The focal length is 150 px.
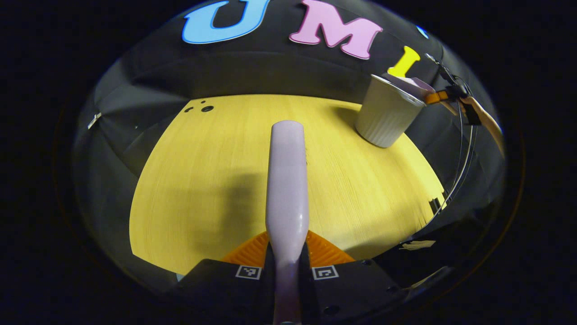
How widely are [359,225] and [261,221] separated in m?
0.205

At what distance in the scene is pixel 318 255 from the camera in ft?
0.296

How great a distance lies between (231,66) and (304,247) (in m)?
0.650

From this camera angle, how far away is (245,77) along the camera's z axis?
18.97 inches

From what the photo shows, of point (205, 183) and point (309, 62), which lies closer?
point (205, 183)

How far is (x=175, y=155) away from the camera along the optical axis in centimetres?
31.4

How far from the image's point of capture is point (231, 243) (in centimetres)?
21.0

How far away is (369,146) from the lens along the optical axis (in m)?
0.437

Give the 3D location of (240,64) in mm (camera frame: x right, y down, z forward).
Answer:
(-184, -448, 412)

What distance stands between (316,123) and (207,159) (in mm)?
374

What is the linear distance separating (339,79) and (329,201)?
2.031ft

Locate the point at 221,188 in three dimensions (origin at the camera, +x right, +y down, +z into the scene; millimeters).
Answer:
(-141, 57, 279)

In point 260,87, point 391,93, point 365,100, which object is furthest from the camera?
point 260,87

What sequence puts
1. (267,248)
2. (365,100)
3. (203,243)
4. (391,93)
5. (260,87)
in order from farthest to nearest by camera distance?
1. (260,87)
2. (365,100)
3. (391,93)
4. (203,243)
5. (267,248)

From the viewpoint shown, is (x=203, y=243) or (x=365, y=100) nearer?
(x=203, y=243)

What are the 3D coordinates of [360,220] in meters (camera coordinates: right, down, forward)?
(0.160, 0.138, 0.266)

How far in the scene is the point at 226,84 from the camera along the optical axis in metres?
0.492

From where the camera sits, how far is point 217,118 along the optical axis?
443 millimetres

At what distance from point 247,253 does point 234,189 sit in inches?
8.28

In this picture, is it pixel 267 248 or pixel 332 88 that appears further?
pixel 332 88

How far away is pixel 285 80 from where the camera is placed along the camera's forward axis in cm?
52.7

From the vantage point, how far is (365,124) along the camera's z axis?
1.376 ft

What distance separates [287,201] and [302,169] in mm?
36
